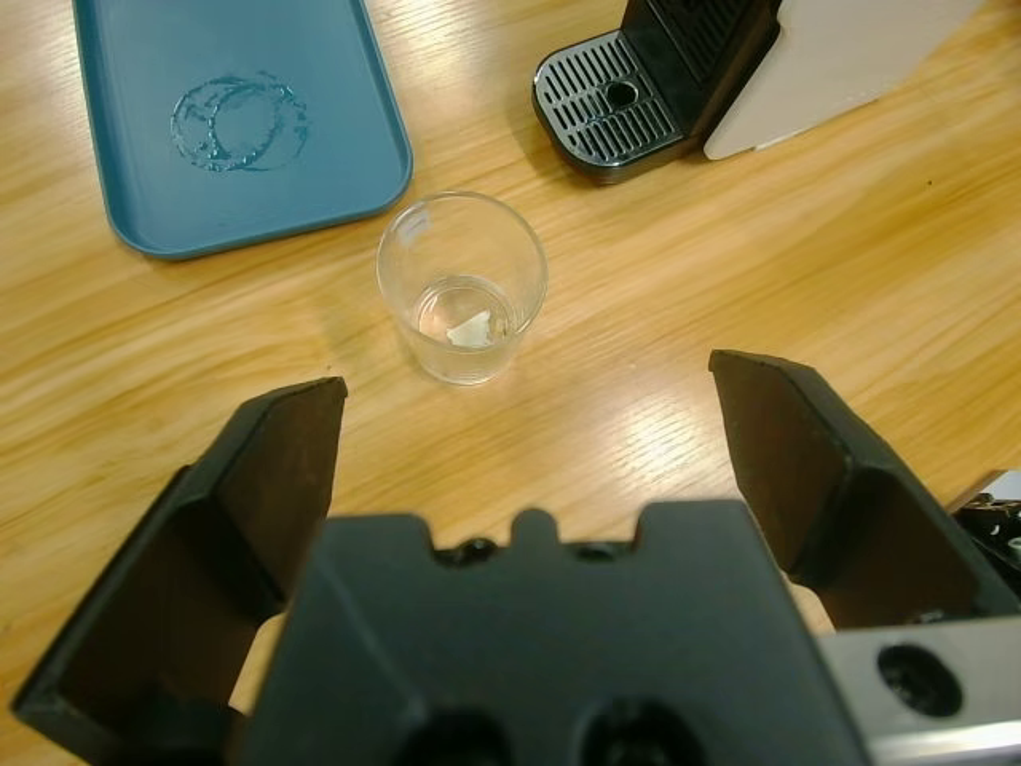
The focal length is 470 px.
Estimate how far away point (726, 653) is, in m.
0.043
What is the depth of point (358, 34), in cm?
29.8
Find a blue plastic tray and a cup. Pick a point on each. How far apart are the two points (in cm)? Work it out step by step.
Blue plastic tray: at (246, 120), depth: about 28.1 cm
Cup: at (463, 275), depth: about 27.8 cm
Difference across the image: about 16.1 cm
Depth difference = 28.1 - 27.8 = 0.3 cm
Total distance = sqrt(difference across the image^2 + depth difference^2) = sqrt(16.1^2 + 0.3^2) = 16.1 cm
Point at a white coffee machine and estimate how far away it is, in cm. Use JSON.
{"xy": [728, 78], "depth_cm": 24.9}
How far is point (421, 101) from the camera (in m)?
0.299
